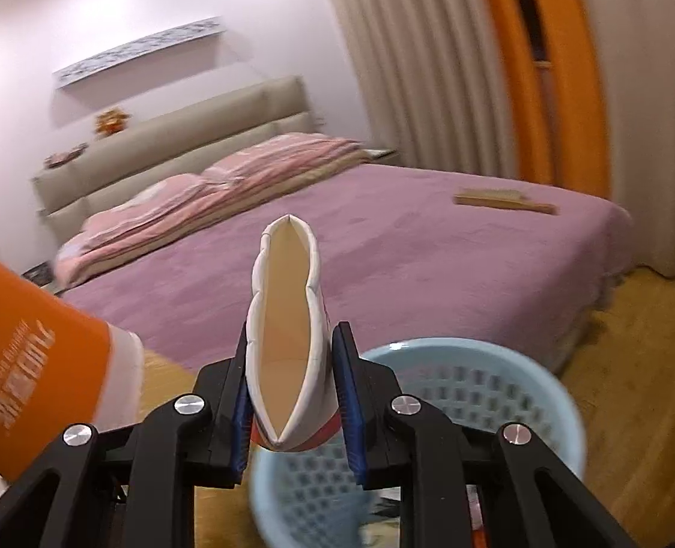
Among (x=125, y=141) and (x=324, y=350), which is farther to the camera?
(x=125, y=141)

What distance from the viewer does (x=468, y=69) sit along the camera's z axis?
5.168ft

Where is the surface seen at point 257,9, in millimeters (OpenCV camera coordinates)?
(-520, -1862, 2087)

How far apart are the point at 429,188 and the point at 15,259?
2576mm

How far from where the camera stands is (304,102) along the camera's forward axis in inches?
91.58

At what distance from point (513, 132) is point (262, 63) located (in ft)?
5.688

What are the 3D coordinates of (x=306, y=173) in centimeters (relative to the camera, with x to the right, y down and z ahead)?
(-15.0, -50.3, 179.8)

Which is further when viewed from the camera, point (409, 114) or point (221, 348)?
point (409, 114)

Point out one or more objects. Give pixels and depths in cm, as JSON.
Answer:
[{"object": "squashed cup", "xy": [290, 337], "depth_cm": 10.1}]

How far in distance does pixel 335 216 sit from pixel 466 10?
126.4 centimetres

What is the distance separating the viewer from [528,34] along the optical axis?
4.121 feet

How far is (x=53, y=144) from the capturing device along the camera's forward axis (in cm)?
173.9

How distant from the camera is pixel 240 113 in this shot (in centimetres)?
213.2

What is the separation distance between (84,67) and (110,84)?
220mm

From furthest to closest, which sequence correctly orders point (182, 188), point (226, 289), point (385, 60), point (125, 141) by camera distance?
point (385, 60) > point (125, 141) > point (182, 188) > point (226, 289)

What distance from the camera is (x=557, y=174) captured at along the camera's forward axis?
1507 mm

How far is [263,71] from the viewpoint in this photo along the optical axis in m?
2.273

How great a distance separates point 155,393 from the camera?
35.4 cm
